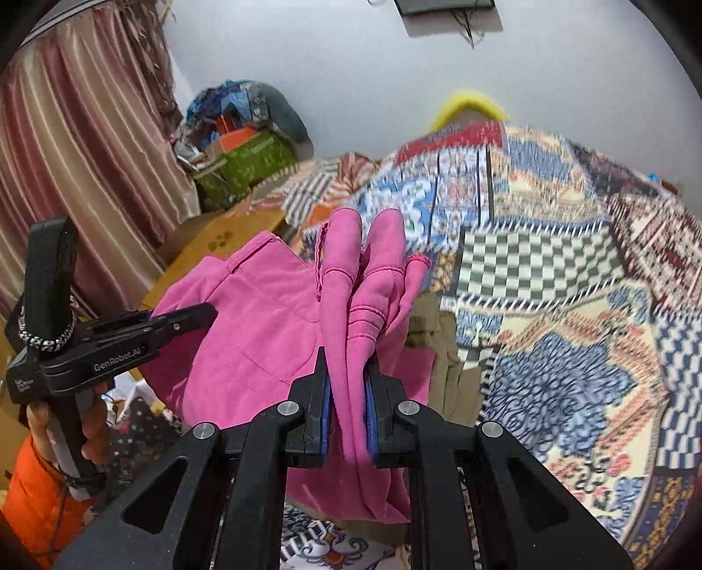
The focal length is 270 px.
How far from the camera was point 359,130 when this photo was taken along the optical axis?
4.044 feet

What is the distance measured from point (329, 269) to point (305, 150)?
1.573m

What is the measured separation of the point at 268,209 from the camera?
712mm

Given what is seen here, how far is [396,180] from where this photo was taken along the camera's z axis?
0.427 metres

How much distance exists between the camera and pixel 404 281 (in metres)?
0.122

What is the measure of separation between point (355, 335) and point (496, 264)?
26.1cm

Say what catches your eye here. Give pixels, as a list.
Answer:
- orange sleeve (31, 495)

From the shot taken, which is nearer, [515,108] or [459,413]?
[459,413]

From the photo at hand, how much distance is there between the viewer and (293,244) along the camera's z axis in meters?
0.677

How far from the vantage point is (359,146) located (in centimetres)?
130.6

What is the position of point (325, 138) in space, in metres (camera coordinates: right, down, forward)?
(-0.102, -0.851, 1.343)

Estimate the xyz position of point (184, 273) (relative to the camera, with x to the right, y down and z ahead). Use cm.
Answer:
(-41.2, -4.5, 61.5)

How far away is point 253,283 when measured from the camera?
20.2cm

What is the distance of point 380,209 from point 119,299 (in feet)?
4.704

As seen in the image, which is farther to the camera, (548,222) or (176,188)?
(176,188)

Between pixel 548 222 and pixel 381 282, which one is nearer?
pixel 381 282

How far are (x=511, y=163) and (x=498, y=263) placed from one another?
18.1cm

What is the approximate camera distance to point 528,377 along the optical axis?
16.0 cm
